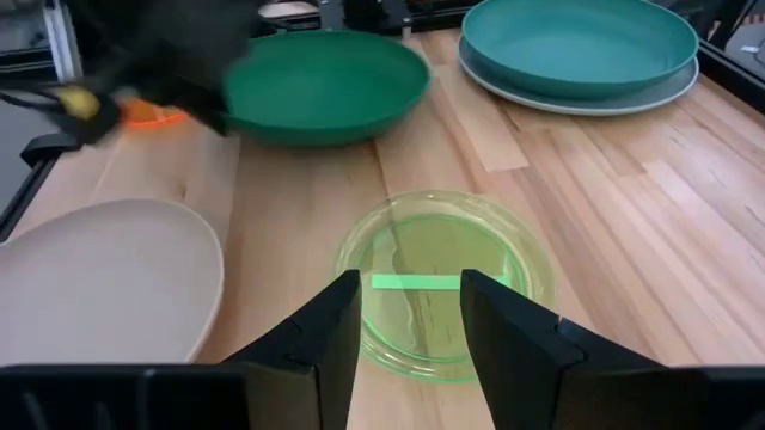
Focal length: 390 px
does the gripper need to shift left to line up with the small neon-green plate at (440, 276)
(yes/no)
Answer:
No.
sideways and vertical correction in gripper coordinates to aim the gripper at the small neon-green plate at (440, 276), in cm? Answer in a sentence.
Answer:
Move the gripper 3.2cm right and 8.1cm down.
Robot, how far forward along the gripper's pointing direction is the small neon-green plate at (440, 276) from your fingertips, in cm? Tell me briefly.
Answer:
Roughly 15.0cm ahead of the tips.
